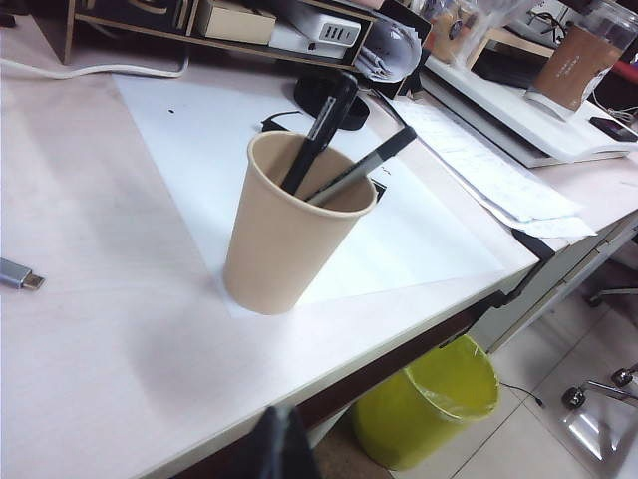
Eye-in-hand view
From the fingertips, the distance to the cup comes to 14.8 cm.
